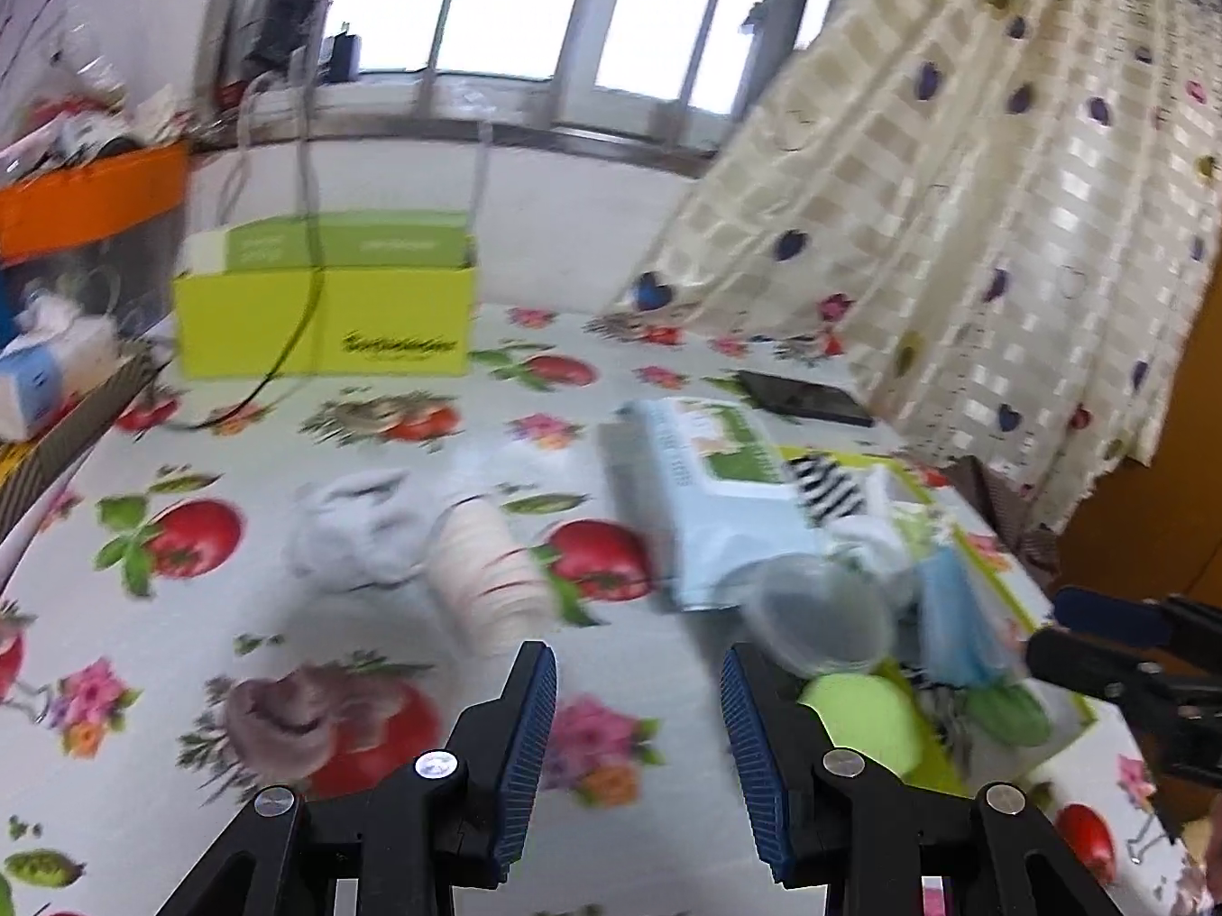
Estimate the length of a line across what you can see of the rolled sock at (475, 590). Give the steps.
Actual span ≈ 4.8 cm
Edge pixels: (442, 614), (529, 553)
Span in the image = √((529 − 442)² + (614 − 553)²) = 106 px
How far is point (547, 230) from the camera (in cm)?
55.8
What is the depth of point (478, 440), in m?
0.381
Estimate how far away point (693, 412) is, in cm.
33.7
